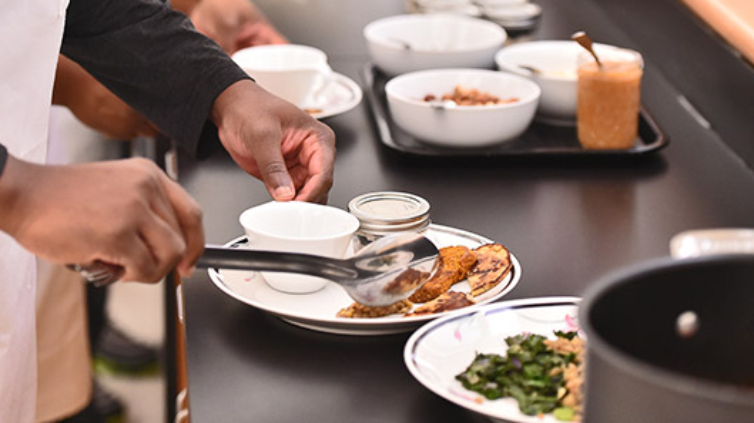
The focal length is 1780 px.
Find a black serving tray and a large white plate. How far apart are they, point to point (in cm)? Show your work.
Black serving tray: pixel (515, 147), depth ≈ 201.5 cm
Large white plate: pixel (339, 299), depth ≈ 161.3 cm
Offset in the image plane ≈ 23.6 cm
Depth offset = 201.5 − 161.3 = 40.2 cm
Total distance = √(offset in the image plane² + depth offset²) = √(23.6² + 40.2²) = 46.6 cm
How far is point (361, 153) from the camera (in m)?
2.04
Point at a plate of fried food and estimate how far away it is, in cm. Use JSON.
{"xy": [436, 298], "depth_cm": 159.6}
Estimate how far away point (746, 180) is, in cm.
190.2
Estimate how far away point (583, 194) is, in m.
1.89
